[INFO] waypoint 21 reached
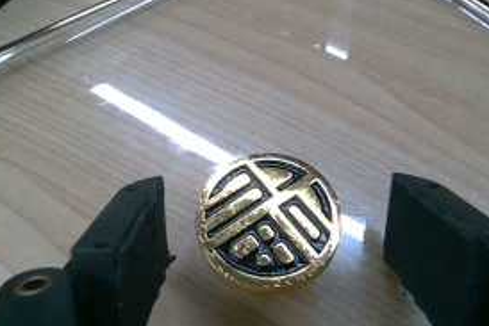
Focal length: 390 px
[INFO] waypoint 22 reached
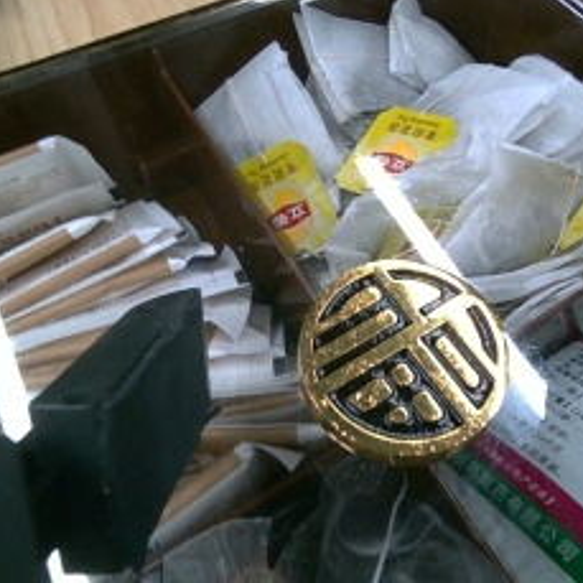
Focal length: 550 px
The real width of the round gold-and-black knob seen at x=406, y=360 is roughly 1.2 inches.
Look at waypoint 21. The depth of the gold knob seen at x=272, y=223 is 4.0 inches.
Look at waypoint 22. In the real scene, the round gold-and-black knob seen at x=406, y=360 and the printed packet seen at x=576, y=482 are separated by 2.5 inches, point to point.
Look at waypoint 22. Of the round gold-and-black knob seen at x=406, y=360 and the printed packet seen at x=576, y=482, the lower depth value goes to the round gold-and-black knob.
